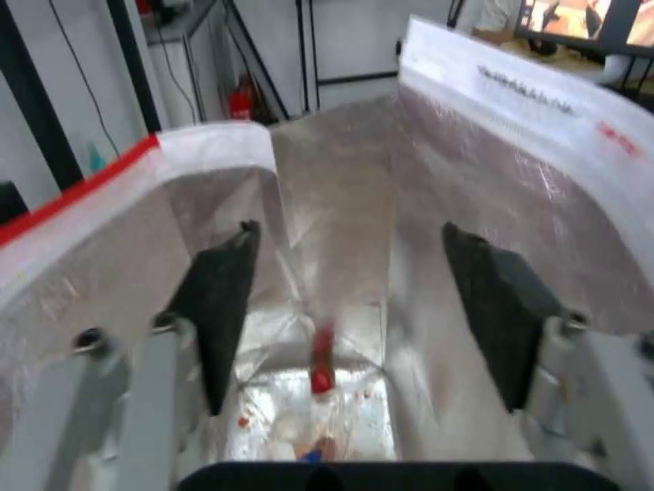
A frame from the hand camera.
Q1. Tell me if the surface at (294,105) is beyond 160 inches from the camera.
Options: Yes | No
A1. No

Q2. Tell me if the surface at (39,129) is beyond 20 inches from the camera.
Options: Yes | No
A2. Yes

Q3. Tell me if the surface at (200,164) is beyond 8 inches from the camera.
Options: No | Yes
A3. Yes

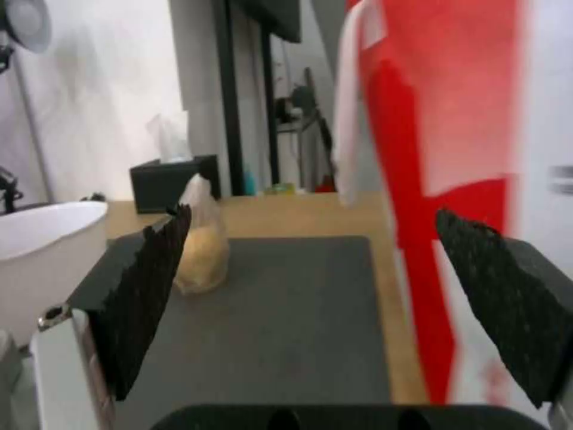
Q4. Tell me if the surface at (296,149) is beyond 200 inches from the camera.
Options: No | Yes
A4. No

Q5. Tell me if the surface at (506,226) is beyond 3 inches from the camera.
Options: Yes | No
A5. Yes

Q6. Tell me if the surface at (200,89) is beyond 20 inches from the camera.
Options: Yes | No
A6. Yes

